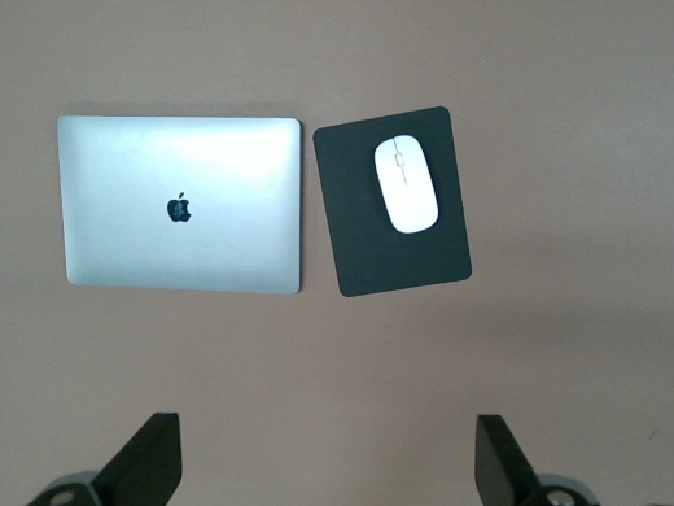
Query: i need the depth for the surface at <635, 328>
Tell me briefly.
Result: 59.5 cm.
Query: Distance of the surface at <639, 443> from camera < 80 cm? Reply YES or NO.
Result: YES.
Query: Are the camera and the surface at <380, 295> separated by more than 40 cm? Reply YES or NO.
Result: YES.
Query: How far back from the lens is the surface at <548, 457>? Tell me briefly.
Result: Somewhere near 63.2 cm.
